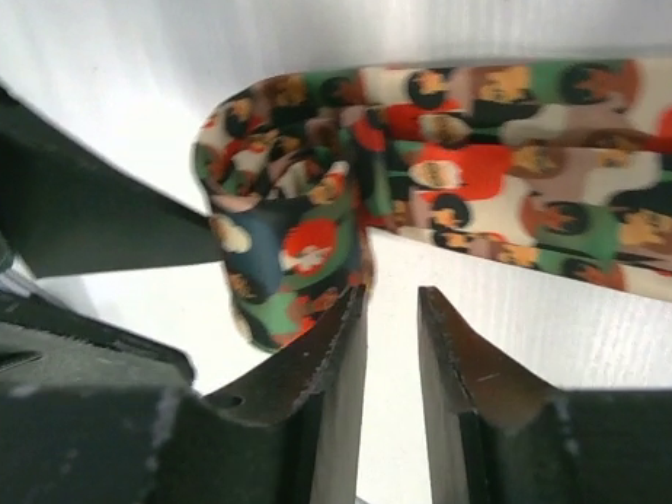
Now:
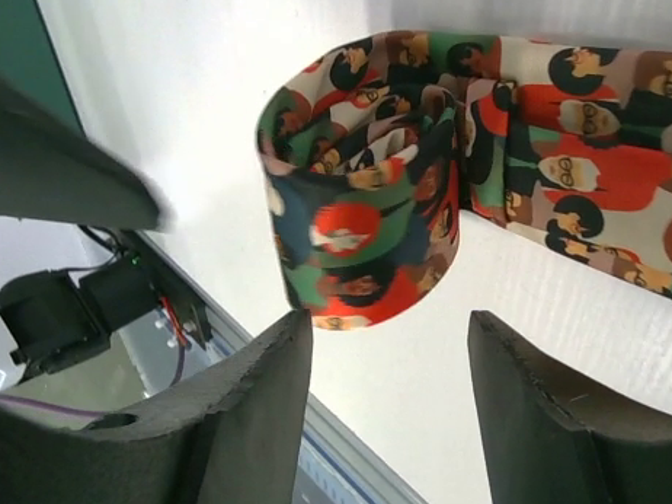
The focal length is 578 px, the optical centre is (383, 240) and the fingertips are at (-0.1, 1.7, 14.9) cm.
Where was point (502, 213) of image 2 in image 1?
[392, 220]
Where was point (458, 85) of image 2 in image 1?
[336, 114]
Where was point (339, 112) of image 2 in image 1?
[242, 160]
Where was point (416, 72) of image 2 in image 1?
[297, 110]
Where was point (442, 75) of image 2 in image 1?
[321, 108]
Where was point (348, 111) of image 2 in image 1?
[249, 158]
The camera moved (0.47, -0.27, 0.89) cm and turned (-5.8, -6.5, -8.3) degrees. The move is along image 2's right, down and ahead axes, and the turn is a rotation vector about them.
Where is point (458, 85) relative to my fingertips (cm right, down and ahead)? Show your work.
In image 1: (336, 114)
Lens distortion: too large to triangulate
Depth: about 17.4 cm
Right of the camera = (x - centre x) * depth / focal length = (458 - 383) * 17.4 / 578 = 2.3 cm
Down from the camera = (y - centre y) * depth / focal length = (85 - 240) * 17.4 / 578 = -4.7 cm
From the fingertips = (right, down, depth) - fingertips = (2.3, -4.7, 17.4) - (-0.1, 1.7, 14.9) = (2.4, -6.4, 2.5) cm
Is that point where the fingertips would close? no
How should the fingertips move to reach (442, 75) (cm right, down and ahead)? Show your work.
In image 1: (321, 108)
Lens distortion: too large to triangulate
Depth: about 17.8 cm
Right of the camera = (x - centre x) * depth / focal length = (442 - 383) * 17.8 / 578 = 1.8 cm
Down from the camera = (y - centre y) * depth / focal length = (75 - 240) * 17.8 / 578 = -5.1 cm
From the fingertips = (right, down, depth) - fingertips = (1.8, -5.1, 17.8) - (-0.1, 1.7, 14.9) = (1.9, -6.8, 2.9) cm
Is that point where the fingertips would close? no
